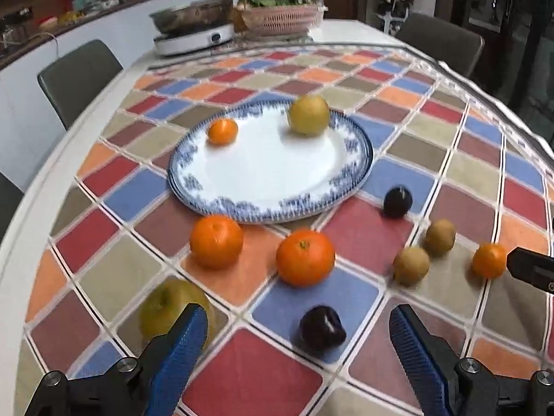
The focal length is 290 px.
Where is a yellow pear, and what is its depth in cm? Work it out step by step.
Position in the image: (309, 116)
Opposite edges: (287, 116), (330, 116)
Apparent size = 330 - 287 = 43 px
Actual size ≈ 4.7 cm
Distance = focal length * actual size / apparent size = 290 * 4.7 / 43 = 31.7 cm
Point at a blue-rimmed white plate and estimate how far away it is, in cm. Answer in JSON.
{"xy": [263, 177], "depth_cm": 27.4}
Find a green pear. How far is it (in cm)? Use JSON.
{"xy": [170, 311], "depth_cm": 14.5}
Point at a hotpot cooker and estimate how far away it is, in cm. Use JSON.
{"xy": [194, 28], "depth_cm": 60.0}
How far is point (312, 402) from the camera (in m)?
0.150
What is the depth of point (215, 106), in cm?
39.3
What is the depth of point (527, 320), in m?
0.171
